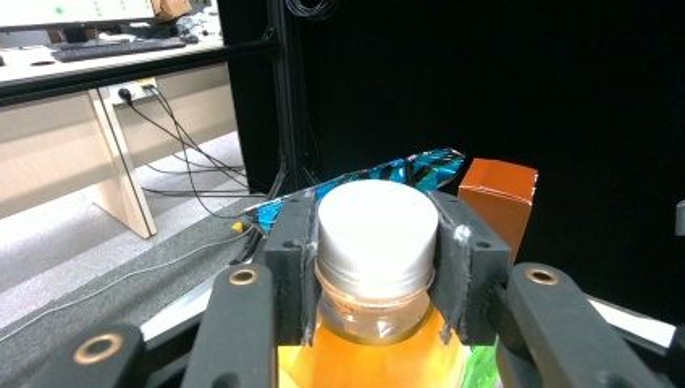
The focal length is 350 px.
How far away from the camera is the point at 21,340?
1127mm

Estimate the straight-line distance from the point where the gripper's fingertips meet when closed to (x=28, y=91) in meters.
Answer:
0.92

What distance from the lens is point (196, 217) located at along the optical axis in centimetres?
167.4

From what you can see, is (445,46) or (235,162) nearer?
(445,46)

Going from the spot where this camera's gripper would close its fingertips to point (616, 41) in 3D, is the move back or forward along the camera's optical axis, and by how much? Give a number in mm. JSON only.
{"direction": "forward", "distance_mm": 640}

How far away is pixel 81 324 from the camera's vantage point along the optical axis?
46.45 inches

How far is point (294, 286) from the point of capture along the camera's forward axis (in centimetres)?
7.3

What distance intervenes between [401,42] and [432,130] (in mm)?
275

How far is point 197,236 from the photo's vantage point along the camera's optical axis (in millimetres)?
1557

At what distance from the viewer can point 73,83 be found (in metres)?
0.78

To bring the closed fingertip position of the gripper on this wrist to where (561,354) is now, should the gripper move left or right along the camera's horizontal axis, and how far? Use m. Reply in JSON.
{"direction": "right", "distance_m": 0.022}

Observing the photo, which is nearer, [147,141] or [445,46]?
[445,46]

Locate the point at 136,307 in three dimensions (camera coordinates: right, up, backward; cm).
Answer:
(-73.1, -40.3, -123.5)

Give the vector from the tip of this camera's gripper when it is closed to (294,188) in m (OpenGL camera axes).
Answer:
(-0.209, 0.032, -1.351)

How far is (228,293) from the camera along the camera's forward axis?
0.06 metres

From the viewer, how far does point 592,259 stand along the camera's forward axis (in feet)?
3.28

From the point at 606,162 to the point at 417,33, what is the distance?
593 mm

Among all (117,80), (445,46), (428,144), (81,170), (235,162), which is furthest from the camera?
(235,162)

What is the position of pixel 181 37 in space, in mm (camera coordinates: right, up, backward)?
(-707, 686, -1530)

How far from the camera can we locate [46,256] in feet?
4.77

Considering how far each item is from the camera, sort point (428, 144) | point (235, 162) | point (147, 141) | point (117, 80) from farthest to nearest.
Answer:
point (235, 162) > point (147, 141) > point (428, 144) > point (117, 80)

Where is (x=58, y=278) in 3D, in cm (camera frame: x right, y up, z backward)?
(-109.8, -32.7, -134.5)

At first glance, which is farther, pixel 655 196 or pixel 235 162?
pixel 235 162

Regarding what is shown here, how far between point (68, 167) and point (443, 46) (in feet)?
4.22

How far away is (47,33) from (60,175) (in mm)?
611

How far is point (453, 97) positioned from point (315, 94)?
513mm

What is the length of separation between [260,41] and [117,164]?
28.78 inches
